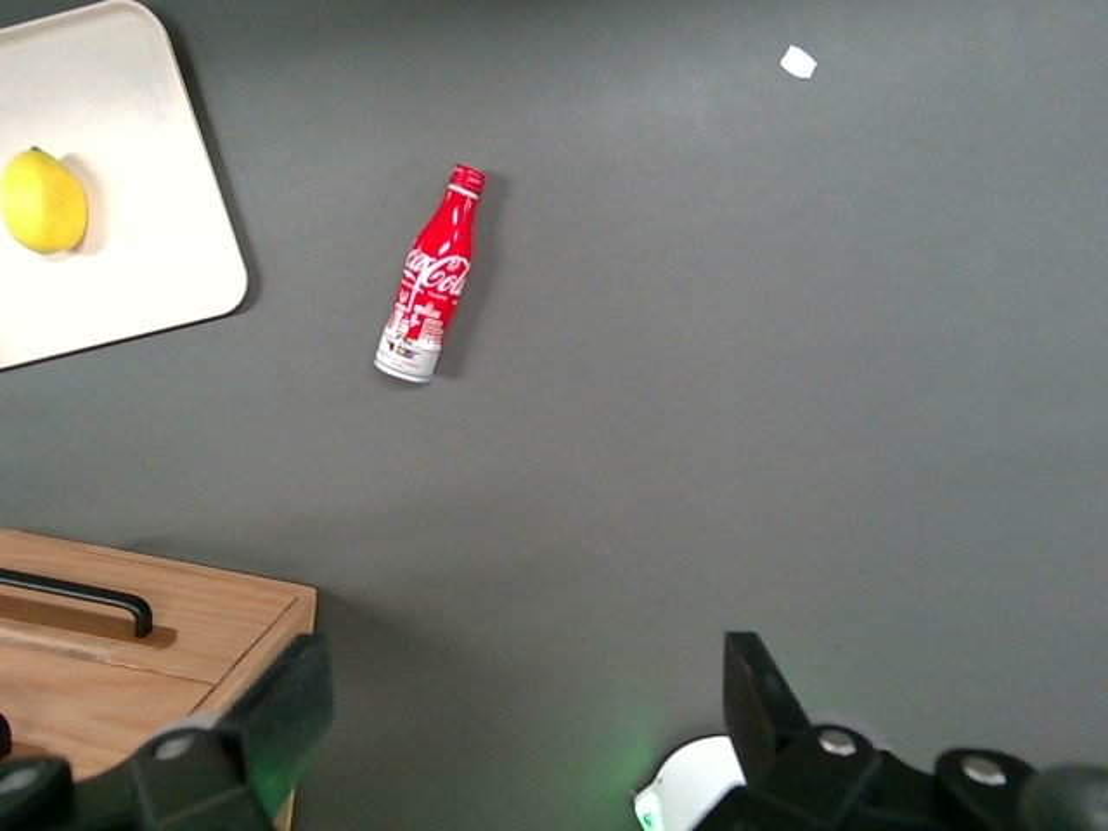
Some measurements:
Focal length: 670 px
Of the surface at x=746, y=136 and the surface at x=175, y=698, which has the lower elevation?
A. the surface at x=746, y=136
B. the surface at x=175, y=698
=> A.
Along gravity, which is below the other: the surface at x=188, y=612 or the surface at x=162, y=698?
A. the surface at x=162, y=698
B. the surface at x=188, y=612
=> B.
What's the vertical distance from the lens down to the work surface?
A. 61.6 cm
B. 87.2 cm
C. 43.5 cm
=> A.
